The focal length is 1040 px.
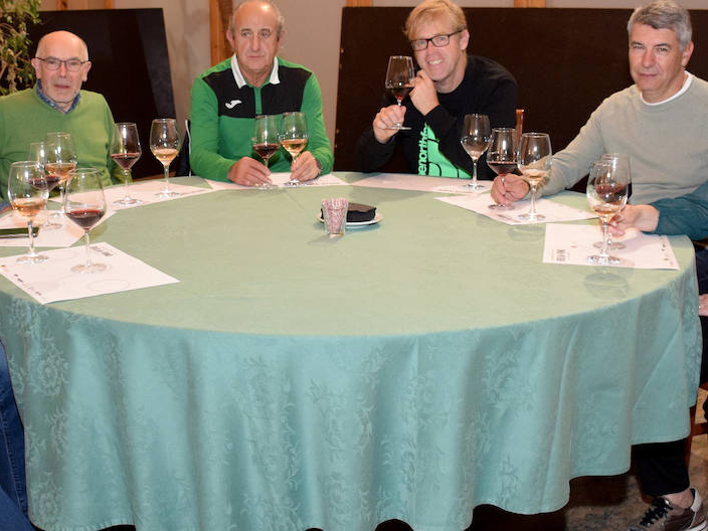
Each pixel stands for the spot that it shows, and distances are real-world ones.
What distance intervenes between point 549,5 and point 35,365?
15.5ft

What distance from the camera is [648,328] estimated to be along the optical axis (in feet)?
7.03

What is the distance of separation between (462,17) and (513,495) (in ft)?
6.68

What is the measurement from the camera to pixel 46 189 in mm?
2314

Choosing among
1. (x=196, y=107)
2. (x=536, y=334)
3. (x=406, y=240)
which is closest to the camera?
(x=536, y=334)

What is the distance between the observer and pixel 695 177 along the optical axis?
3.14m

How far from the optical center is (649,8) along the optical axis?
10.1 ft

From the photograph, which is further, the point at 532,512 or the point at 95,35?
the point at 95,35

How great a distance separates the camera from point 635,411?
2.23 m

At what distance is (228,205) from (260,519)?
118cm

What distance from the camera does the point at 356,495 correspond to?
1946 mm

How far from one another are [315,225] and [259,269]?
1.49ft

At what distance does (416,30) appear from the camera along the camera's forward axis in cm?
356

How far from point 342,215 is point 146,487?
86 centimetres

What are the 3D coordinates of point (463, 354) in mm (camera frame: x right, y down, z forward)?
(194, 158, 1869)

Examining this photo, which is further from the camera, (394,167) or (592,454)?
(394,167)

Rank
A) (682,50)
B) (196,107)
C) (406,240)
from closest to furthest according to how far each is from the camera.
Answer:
(406,240), (682,50), (196,107)

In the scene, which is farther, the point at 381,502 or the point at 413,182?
the point at 413,182

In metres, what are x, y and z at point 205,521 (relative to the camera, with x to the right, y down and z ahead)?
(-0.28, 0.48, 1.97)

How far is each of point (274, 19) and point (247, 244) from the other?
1619 millimetres

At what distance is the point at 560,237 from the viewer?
2.53 metres

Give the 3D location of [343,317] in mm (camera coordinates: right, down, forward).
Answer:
(-20, 95, 1924)

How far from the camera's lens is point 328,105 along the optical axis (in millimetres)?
7179
